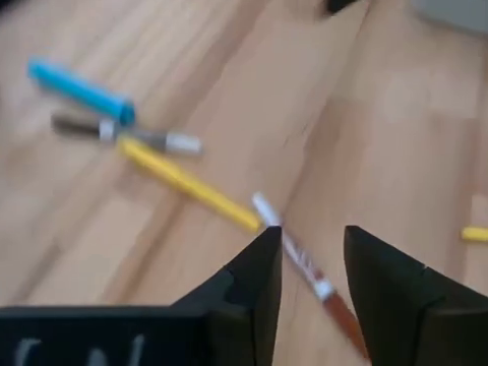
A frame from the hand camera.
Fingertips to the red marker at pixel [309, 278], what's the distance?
About 0.129 m
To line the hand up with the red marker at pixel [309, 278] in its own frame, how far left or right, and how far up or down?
0.006 m right / 0.084 m down
